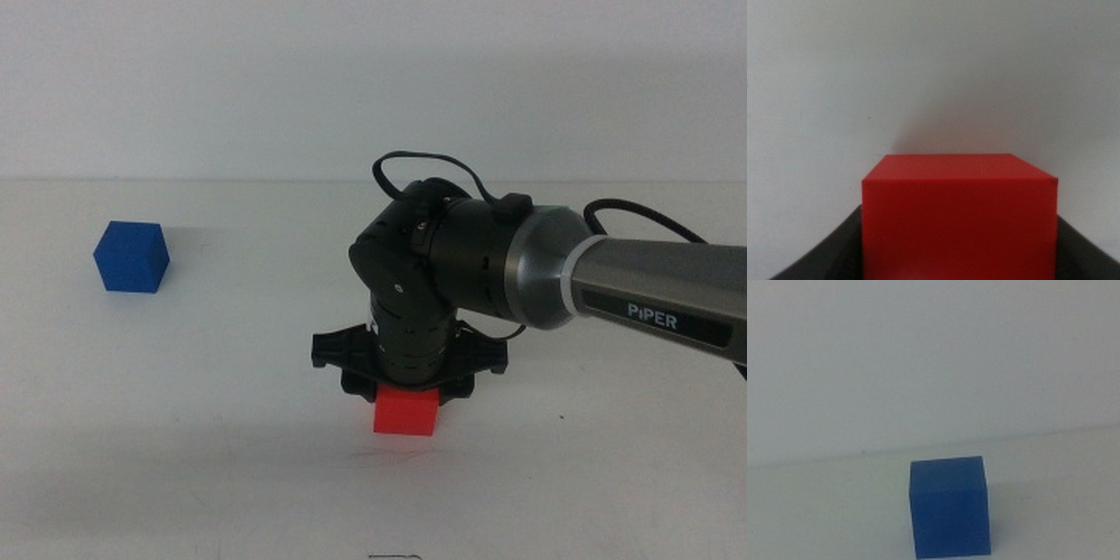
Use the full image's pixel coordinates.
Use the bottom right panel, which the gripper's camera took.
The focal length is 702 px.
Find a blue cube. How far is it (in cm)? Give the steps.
Position in the image: (950, 511)
Opposite edges: (945, 460), (953, 558)
Size in the image = √((953 - 945)² + (558 - 460)²) = 98 px
Physical size ≈ 6.7 cm
Distance = focal length · physical size / size in the image = 702 · 6.7 / 98 = 48.0 cm
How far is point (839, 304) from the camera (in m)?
0.601
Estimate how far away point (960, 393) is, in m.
0.631
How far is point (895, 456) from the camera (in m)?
0.651
